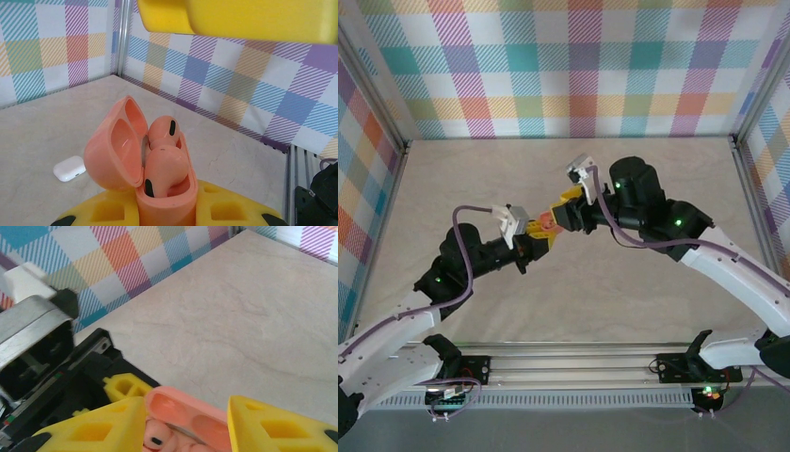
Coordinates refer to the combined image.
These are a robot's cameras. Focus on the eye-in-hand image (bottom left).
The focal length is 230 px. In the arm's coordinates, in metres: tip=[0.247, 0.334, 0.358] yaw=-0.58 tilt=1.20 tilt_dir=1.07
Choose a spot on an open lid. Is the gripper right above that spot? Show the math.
Open lid: pixel (193, 416)
Going straight down, the gripper lands at: (203, 439)
Gap right in the image ≈ -0.005 m
Gap up in the image ≈ 0.011 m
Image right, in the arm's axes = (cos(yaw), sin(yaw)) = (cos(-0.58), sin(-0.58)) = (0.836, -0.548)
Image up, in the arm's axes = (-sin(yaw), cos(yaw)) = (0.548, 0.836)
Move = gap right · image right + gap up · image up = -0.005 · (0.836, -0.548) + 0.011 · (0.548, 0.836) = (0.002, 0.012) m
Goal = tip + move = (0.247, 0.334) + (0.002, 0.012) = (0.249, 0.346) m
Length of the move = √(0.002² + 0.012²) = 0.012 m
Lined up (within 0.02 m)? 0.012 < 0.02, so yes
